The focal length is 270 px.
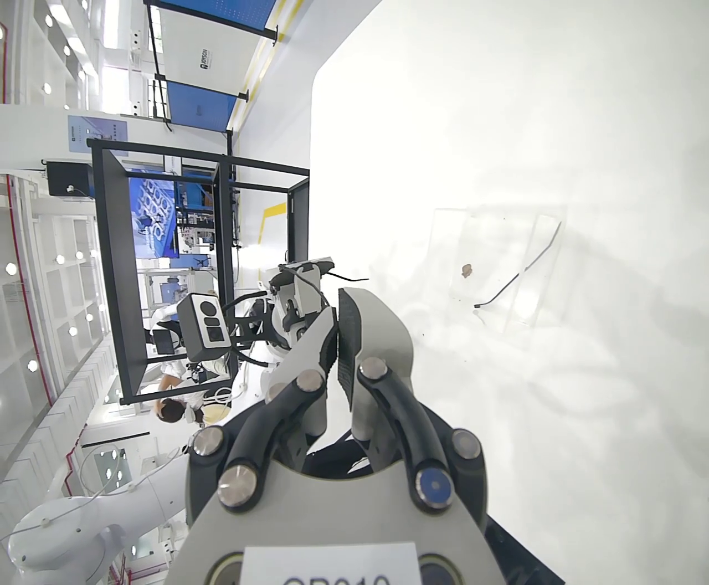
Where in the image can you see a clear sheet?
[493, 244]

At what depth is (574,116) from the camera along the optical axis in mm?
187

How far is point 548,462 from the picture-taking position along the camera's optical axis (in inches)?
8.50

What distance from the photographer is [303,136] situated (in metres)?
1.820

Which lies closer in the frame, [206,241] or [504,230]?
[504,230]

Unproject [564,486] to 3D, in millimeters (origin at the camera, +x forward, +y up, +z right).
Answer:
(204, -165, 172)

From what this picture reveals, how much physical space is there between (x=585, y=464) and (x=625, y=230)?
17.5 cm

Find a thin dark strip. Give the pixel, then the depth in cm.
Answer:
[518, 274], 23.2 cm

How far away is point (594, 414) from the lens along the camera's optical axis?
7.40 inches

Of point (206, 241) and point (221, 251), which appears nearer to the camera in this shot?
point (221, 251)

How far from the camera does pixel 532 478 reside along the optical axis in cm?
22.7

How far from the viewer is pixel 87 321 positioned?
4024 mm

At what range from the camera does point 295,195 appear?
1.082 metres

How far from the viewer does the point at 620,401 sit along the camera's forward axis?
0.573 feet

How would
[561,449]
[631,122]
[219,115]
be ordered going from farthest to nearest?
[219,115]
[561,449]
[631,122]

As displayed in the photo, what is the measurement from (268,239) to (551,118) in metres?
2.700

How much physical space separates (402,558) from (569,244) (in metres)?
0.231

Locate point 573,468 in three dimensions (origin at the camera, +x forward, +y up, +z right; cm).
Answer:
(19.9, -14.6, 17.4)

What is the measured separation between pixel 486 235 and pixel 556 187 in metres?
0.068
